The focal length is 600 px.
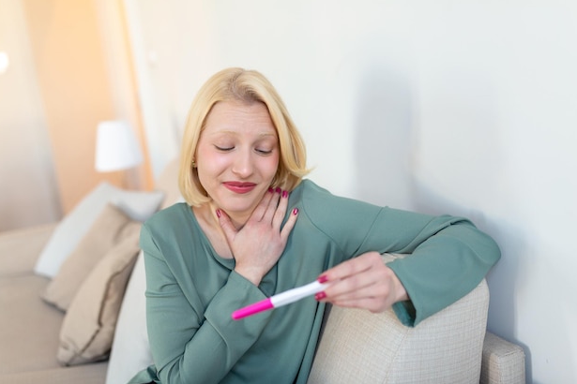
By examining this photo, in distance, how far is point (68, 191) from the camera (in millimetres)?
4579

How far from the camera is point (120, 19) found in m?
3.89

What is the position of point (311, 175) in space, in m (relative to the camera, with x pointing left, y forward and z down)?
(-0.07, 1.92, -0.05)

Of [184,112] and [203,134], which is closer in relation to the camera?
[203,134]

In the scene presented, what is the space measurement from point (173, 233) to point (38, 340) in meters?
1.21

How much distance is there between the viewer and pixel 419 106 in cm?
130

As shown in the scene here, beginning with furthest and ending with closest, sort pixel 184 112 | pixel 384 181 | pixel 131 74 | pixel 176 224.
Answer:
pixel 131 74
pixel 184 112
pixel 384 181
pixel 176 224

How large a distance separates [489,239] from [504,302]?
6.0 inches

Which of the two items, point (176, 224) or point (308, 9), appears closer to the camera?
point (176, 224)

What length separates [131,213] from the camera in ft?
8.29

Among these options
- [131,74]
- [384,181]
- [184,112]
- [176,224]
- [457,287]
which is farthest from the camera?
[131,74]

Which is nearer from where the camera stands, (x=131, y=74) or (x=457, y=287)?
(x=457, y=287)

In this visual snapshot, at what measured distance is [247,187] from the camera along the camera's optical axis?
3.90 feet

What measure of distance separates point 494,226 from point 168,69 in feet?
7.77

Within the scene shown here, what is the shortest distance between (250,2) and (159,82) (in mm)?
1502

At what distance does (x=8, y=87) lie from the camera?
442 centimetres

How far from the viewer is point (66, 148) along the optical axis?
4.52 meters

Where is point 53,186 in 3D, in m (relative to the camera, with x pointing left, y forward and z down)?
(1.82, 4.68, -0.04)

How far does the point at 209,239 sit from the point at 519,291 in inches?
24.0

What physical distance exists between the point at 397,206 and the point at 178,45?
1811 mm

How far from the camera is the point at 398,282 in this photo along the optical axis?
982 mm

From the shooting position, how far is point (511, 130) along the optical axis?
3.51 feet

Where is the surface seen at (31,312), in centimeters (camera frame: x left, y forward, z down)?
(100, 235, 47)
